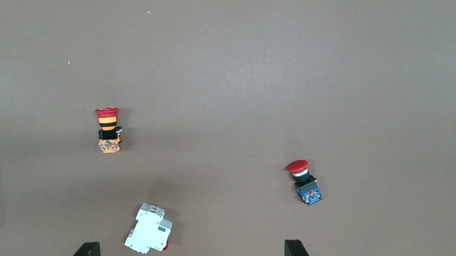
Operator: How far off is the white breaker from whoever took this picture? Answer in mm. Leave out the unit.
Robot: 554
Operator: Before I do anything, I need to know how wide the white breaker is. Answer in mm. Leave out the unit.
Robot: 59
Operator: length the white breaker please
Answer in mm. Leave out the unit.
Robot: 83
